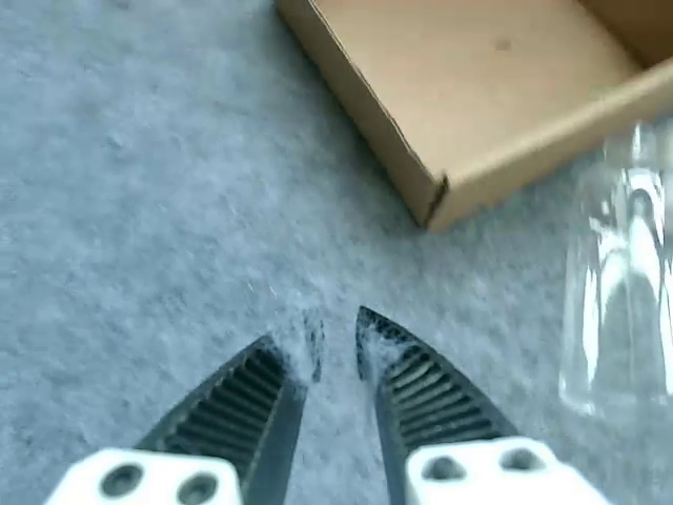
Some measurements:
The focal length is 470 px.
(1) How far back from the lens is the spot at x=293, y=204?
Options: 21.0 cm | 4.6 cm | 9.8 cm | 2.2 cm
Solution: 21.0 cm
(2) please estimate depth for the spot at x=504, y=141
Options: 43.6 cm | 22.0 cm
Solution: 22.0 cm
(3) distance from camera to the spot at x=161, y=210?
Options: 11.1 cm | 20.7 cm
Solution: 20.7 cm
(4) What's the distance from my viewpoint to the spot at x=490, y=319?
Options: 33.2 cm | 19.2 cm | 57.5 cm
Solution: 19.2 cm
